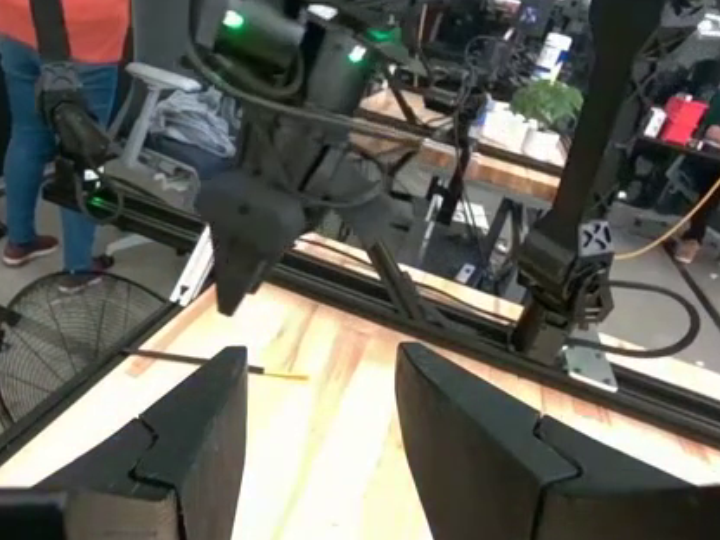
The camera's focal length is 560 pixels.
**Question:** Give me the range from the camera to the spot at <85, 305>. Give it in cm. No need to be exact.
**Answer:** 108

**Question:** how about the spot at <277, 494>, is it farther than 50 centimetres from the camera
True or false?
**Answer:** false

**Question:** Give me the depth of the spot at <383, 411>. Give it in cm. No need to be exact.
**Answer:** 52

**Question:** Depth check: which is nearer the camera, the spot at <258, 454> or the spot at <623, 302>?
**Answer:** spot at <258, 454>

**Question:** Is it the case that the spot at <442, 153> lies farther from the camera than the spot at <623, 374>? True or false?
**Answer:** true

